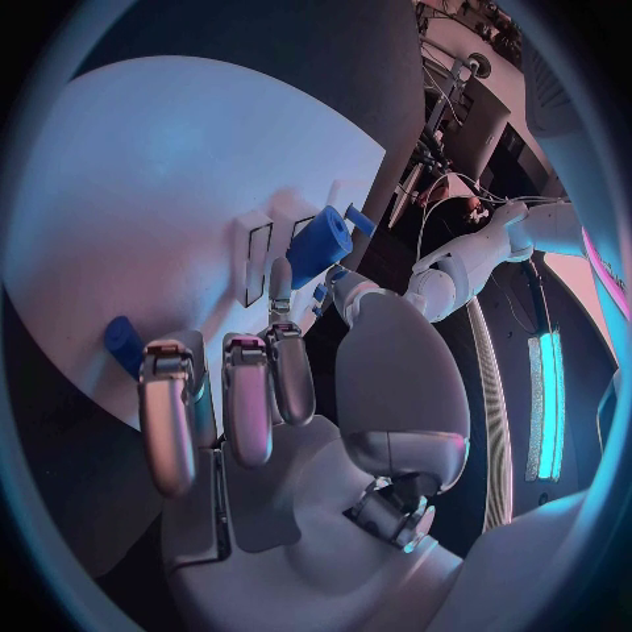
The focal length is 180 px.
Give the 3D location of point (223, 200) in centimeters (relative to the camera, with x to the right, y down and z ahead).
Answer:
(-4.6, -4.7, 7.8)

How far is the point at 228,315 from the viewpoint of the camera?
136 millimetres

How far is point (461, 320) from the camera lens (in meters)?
2.017

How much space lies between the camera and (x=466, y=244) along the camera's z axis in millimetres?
285

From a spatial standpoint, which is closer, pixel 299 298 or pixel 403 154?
pixel 299 298

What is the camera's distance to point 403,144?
1.062 feet

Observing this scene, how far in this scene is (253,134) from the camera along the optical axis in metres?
0.069

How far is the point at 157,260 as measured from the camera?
61 millimetres

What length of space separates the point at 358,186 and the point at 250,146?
0.632ft

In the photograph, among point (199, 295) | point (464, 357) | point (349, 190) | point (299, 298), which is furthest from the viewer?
point (464, 357)

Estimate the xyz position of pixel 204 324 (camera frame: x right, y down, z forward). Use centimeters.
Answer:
(-7.7, 0.5, 11.4)

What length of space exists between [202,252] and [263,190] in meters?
0.048

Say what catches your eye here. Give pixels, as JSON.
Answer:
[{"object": "board", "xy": [146, 173]}, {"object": "blue block", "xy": [320, 245]}]

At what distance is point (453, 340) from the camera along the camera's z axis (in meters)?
1.687

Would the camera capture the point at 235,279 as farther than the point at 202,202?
Yes

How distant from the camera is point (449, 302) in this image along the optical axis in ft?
0.891

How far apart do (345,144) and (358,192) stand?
0.099 meters

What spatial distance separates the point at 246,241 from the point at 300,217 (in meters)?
0.043
